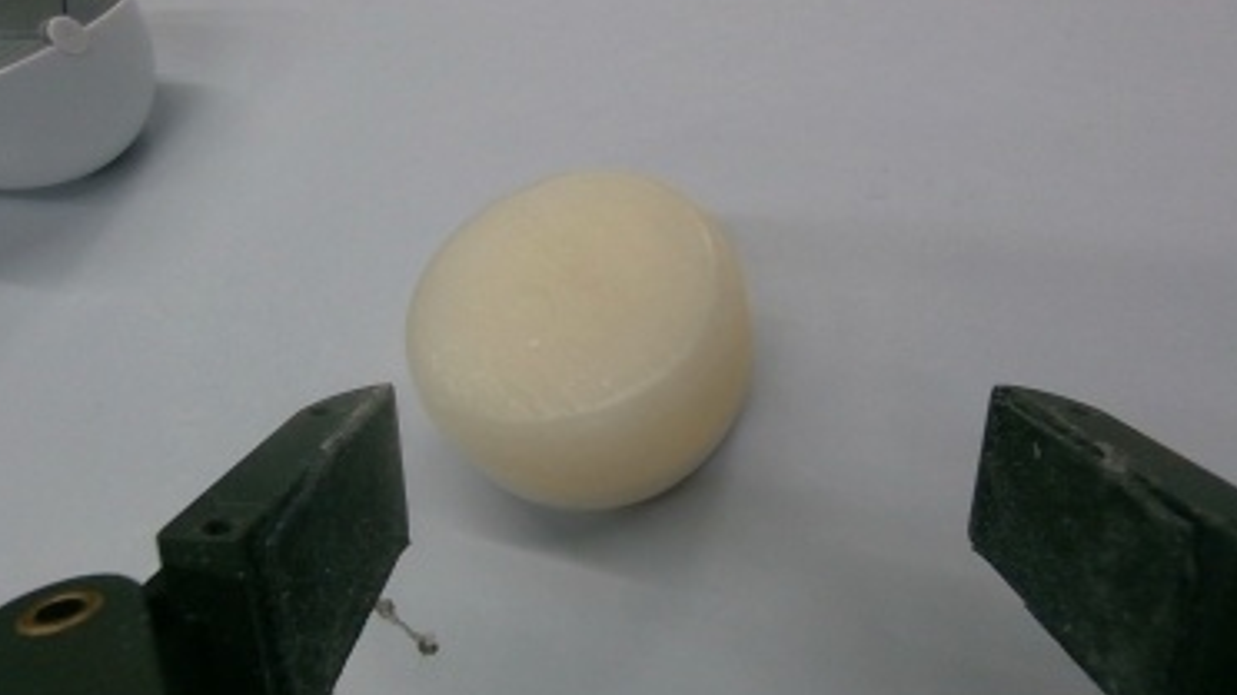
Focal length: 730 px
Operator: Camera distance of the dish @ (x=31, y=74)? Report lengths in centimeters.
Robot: 20.2 centimeters
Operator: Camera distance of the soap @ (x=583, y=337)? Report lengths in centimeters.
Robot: 12.5 centimeters
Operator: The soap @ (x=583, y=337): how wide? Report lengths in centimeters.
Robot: 6.2 centimeters
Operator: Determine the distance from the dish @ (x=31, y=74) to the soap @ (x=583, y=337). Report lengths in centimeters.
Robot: 19.4 centimeters
